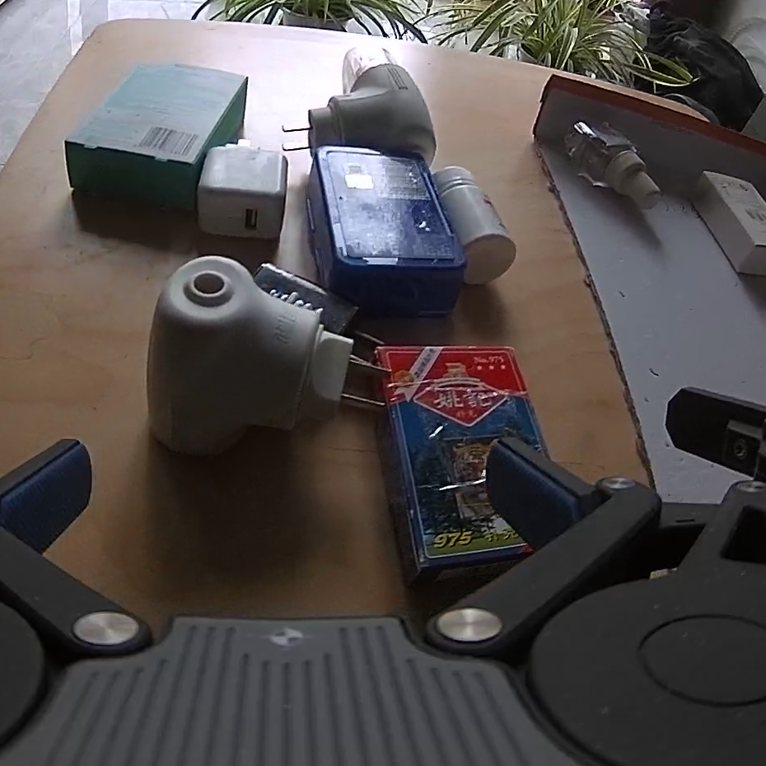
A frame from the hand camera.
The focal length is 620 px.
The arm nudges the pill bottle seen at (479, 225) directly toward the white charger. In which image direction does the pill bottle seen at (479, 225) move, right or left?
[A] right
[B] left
B

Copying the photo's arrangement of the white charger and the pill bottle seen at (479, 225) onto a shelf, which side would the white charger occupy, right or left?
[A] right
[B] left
B

